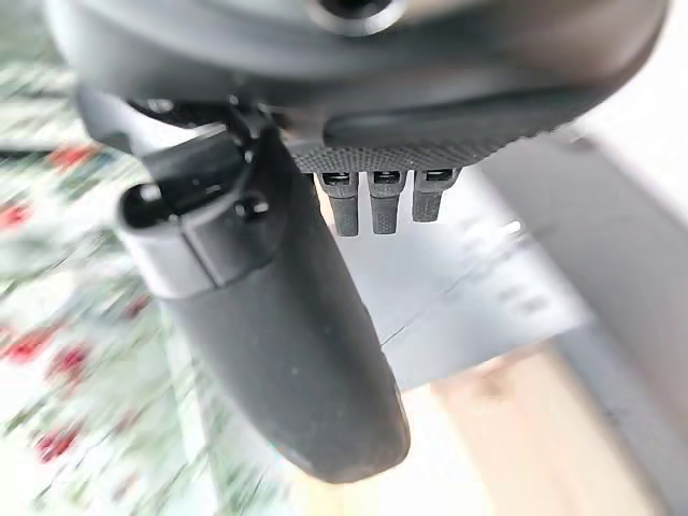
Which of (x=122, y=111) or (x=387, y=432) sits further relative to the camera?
(x=387, y=432)

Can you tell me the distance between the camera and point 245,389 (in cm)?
7.1

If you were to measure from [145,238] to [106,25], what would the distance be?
0.091 feet

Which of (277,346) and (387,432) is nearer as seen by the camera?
(277,346)

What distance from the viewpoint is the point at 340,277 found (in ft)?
0.236

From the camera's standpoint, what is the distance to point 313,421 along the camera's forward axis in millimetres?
79

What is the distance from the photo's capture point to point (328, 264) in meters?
0.068

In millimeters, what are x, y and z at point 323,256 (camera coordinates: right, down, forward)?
(-4, -2, 67)

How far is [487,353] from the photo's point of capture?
0.281 m

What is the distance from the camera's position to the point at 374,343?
0.282ft

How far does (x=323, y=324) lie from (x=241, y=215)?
0.028 m

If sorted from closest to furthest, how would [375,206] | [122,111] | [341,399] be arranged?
[122,111], [341,399], [375,206]

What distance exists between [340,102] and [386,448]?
0.093 m

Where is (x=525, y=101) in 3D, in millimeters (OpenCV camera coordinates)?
(28, -26, 50)

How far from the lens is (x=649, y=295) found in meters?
0.336

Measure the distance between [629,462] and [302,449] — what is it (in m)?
0.244

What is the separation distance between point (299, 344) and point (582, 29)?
67mm

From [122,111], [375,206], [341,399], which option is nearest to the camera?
[122,111]

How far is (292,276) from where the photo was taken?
61mm

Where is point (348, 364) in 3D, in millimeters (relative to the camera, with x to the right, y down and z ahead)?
(1, 23, 77)

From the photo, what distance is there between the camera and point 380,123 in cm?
5.5

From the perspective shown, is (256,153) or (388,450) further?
(388,450)

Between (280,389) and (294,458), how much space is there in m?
0.028
